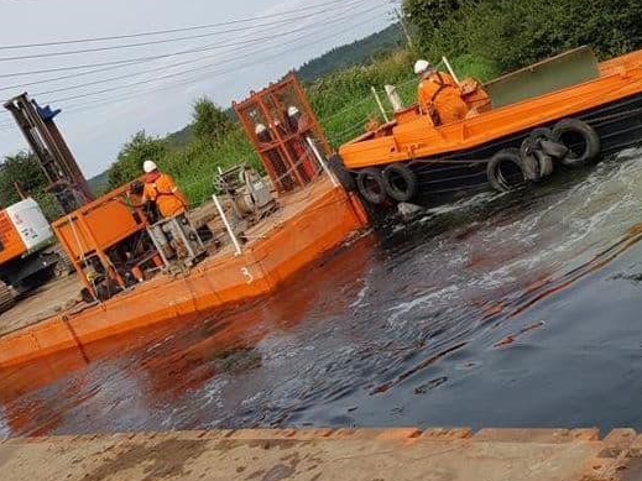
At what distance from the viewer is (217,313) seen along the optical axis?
45.4 ft

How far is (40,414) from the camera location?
13.0 meters

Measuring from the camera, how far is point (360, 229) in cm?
1536

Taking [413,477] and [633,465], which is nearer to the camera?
[633,465]

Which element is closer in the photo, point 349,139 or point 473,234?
point 473,234

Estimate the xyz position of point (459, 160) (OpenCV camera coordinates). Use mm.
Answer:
(2158, -1261, 13925)

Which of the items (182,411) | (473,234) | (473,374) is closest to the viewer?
(473,374)

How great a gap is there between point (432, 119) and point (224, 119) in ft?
79.6

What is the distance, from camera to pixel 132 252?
16943 millimetres

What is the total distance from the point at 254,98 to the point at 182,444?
10.4 meters

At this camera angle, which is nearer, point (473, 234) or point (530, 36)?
point (473, 234)

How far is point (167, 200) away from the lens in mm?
14394

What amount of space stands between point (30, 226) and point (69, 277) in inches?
75.0

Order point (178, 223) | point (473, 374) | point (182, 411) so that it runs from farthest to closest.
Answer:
point (178, 223), point (182, 411), point (473, 374)

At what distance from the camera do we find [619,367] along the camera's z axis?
6324 mm

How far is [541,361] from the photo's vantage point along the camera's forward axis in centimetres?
694

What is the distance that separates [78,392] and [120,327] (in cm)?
238

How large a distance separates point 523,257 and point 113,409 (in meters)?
5.43

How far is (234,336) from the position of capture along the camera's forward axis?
39.5ft

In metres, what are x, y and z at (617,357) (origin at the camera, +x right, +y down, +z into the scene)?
(2.11, 0.83, 6.48)

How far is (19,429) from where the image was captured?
1273 centimetres

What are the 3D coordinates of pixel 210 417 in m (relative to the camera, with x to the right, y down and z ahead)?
(-1.13, 1.80, 9.22)

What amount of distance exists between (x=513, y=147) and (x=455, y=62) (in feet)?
54.6
